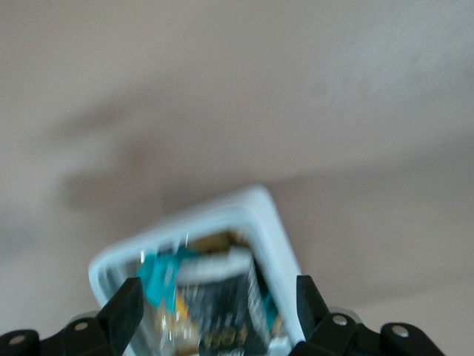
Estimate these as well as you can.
<question>What distance is the black snack packet at [222, 311] from the robot's fingertips, in millimeters? A rough figure will do. Answer in a sentence.</question>
<answer>From the end effector fingertips to the black snack packet at [222, 311] it is 87 millimetres.</answer>
